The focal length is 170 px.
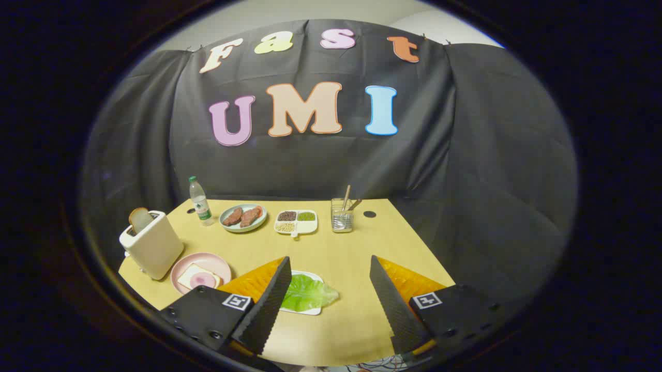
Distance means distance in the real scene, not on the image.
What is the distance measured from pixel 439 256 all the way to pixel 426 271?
63.0cm

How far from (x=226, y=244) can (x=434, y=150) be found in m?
1.07

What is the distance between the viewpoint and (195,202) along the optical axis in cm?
49.5

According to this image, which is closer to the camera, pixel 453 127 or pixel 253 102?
pixel 253 102

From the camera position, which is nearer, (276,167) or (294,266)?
(294,266)

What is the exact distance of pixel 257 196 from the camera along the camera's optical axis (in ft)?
2.89

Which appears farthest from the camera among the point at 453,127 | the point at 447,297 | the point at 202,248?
the point at 453,127

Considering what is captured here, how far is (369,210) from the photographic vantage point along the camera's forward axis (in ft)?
2.55

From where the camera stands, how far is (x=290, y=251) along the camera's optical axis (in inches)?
19.08

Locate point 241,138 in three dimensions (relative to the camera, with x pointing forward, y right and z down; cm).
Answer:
(73.2, -48.2, -32.0)

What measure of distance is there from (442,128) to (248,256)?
1.09 m

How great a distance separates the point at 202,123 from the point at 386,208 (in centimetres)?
114.3

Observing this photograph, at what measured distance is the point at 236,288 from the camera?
79 mm

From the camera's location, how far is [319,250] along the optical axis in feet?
1.64

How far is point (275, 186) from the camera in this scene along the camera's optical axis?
0.86m

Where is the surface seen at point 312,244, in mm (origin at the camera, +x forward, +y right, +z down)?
(532, -77, 194)

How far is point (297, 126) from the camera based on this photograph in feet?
2.40
